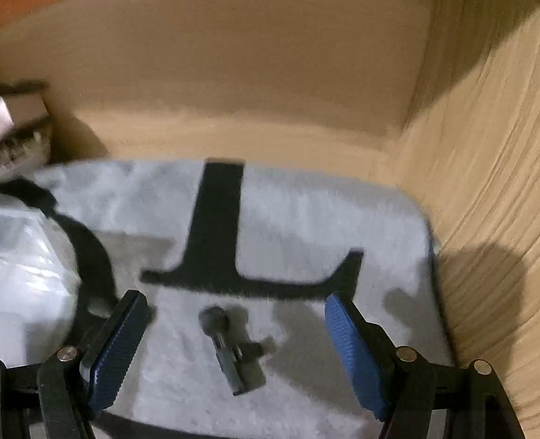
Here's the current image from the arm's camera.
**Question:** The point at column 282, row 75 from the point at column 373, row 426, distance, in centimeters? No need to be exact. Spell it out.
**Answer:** thirty-two centimetres

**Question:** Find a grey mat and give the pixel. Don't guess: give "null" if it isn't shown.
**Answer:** column 313, row 218

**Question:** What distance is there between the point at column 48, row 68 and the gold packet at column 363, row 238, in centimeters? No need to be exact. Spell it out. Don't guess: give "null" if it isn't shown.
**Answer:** null

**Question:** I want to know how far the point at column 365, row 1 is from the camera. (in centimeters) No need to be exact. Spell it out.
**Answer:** twenty-one centimetres

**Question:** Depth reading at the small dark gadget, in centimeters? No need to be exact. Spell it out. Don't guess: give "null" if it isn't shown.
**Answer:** seventeen centimetres

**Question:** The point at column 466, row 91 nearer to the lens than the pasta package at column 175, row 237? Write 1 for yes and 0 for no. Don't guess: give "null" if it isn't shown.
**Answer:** null

